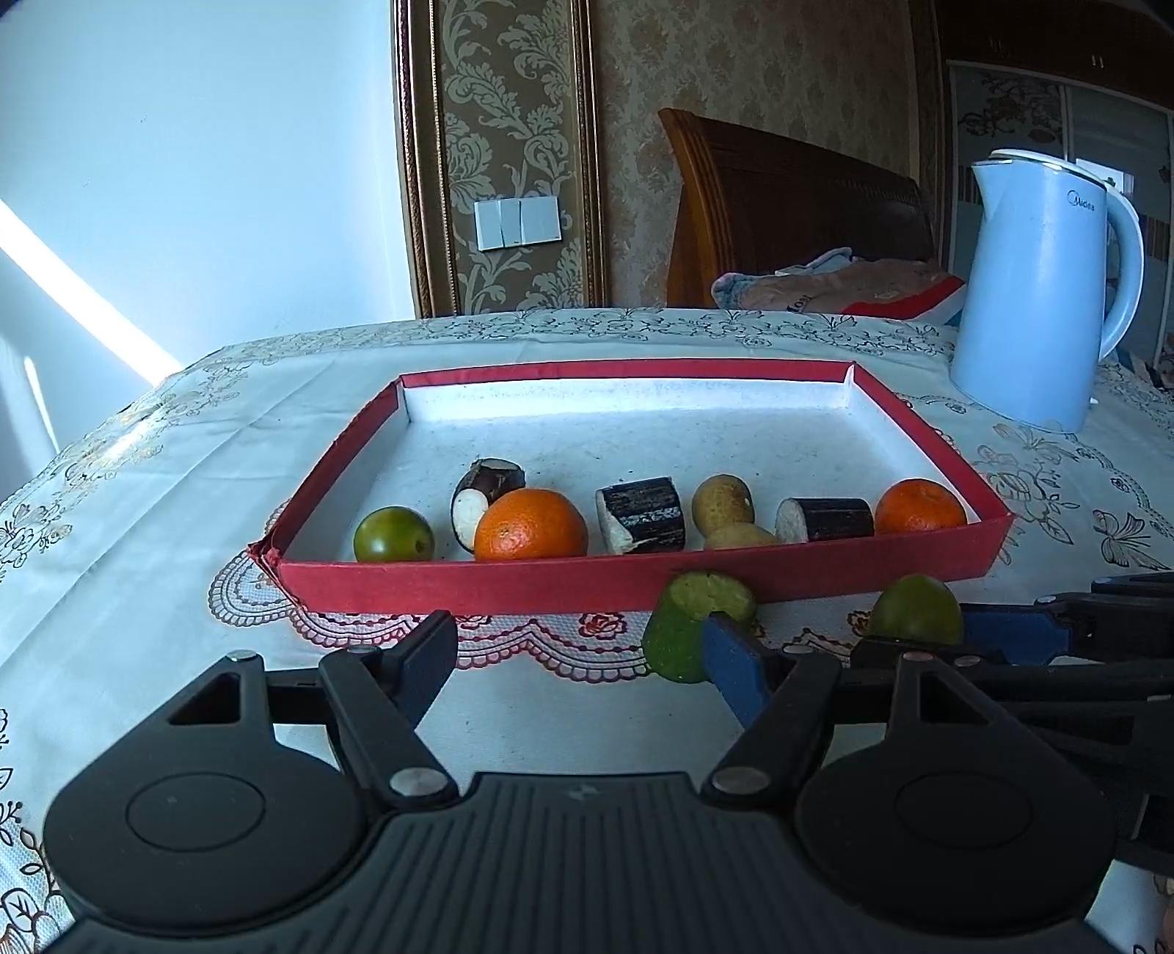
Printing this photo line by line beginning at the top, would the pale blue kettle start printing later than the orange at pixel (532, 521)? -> no
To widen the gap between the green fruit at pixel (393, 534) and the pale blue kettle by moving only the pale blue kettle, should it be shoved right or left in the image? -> right
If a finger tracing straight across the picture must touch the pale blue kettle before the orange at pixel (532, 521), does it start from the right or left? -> right
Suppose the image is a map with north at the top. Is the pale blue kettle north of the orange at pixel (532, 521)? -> yes
